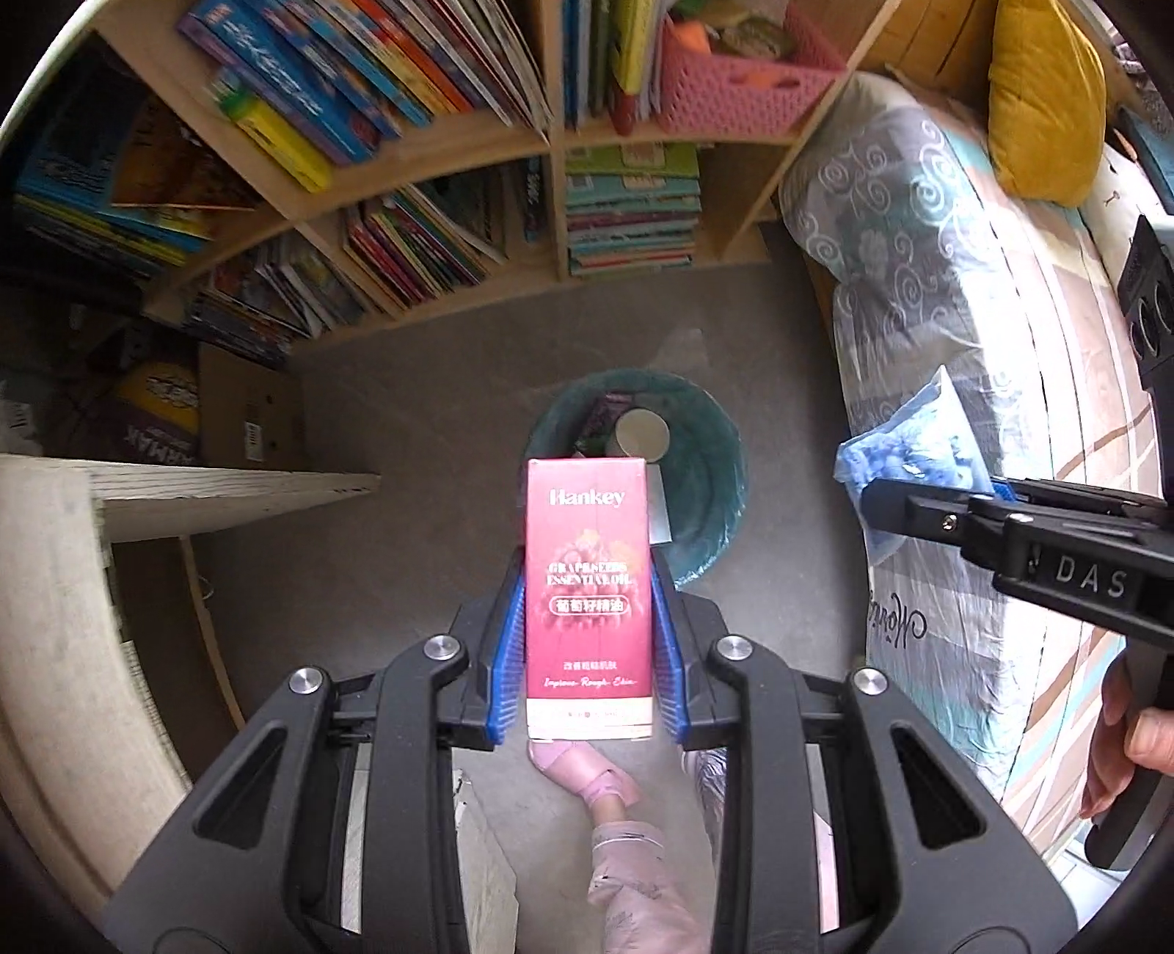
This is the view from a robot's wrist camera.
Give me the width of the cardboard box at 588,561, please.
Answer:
2.7 cm
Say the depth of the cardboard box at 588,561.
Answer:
9.8 cm
